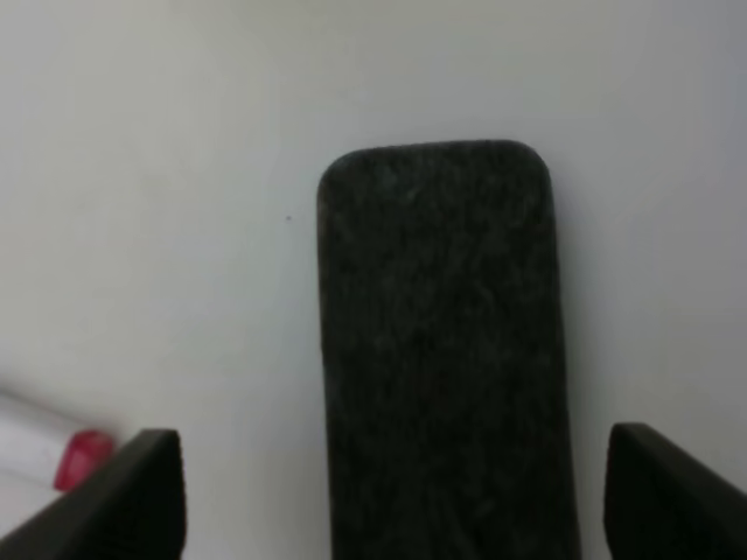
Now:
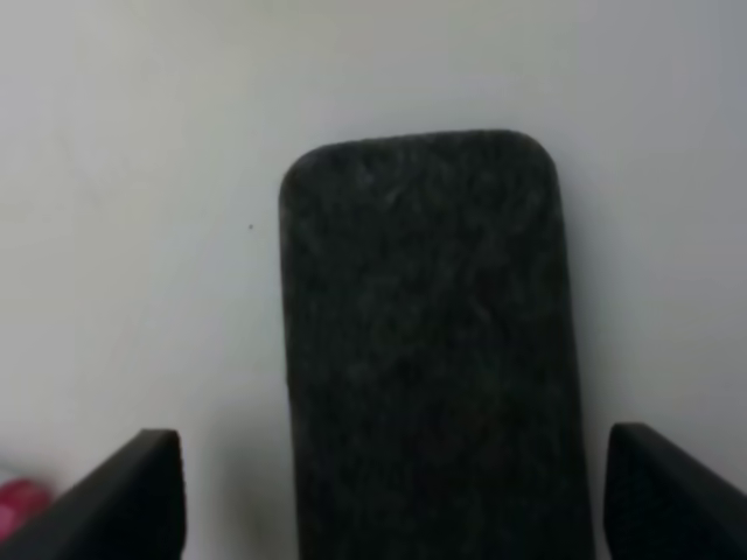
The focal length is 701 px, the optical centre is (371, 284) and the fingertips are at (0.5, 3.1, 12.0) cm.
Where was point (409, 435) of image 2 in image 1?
[419, 392]
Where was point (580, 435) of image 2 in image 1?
[564, 397]
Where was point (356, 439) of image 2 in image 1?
[378, 397]
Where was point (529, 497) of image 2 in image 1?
[519, 449]
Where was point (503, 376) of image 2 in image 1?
[502, 347]
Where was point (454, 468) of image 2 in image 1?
[456, 421]
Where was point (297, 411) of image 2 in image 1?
[329, 373]
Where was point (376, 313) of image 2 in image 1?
[397, 292]
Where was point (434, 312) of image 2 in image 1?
[445, 292]
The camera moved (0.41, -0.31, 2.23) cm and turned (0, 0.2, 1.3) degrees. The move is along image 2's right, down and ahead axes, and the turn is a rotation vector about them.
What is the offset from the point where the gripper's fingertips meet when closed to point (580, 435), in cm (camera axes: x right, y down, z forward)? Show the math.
Same point in image 1: (564, 397)
Lens distortion: small
Corrected for the turn = (564, 397) rotated by (0, -0.2, -1.3) degrees = (564, 393)
Parallax in y = 393 - 435 = -42 px
Pixels from centre = 393 - 284 = 109 px
Depth = (focal length * move down - pixels from centre * move ahead) / parallax = (701 * (-0.31) - 109 * 2.23) / (-42) = (-217.31 - 243.07) / (-42) = -460.38 / (-42) = 11.0 cm
Right of the camera = (x - centre x) * depth / focal length = (580 - 371) * 11.0 / 701 = 3.3 cm
Down from the camera = (y - centre y) * depth / focal length = (435 - 284) * 11.0 / 701 = 2.4 cm
From the fingertips = (right, down, depth) - fingertips = (3.3, 2.4, 11.0) - (0.5, 3.1, 12.0) = (2.8, -0.7, -1.0) cm
Is that point where the fingertips would close? maybe
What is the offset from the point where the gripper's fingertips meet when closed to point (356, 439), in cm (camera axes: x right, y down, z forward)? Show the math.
Same point in image 1: (378, 397)
Lens distortion: small
Corrected for the turn = (378, 397) rotated by (0, -0.2, -1.3) degrees = (378, 397)
Parallax in y = 397 - 439 = -42 px
Pixels from centre = 397 - 284 = 113 px
Depth = (focal length * move down - pixels from centre * move ahead) / parallax = (701 * (-0.31) - 113 * 2.23) / (-42) = (-217.31 - 251.99) / (-42) = -469.3 / (-42) = 11.2 cm
Right of the camera = (x - centre x) * depth / focal length = (356 - 371) * 11.2 / 701 = -0.2 cm
Down from the camera = (y - centre y) * depth / focal length = (439 - 284) * 11.2 / 701 = 2.5 cm
From the fingertips = (right, down, depth) - fingertips = (-0.2, 2.5, 11.2) - (0.5, 3.1, 12.0) = (-0.7, -0.6, -0.8) cm
Is that point where the fingertips would close? yes
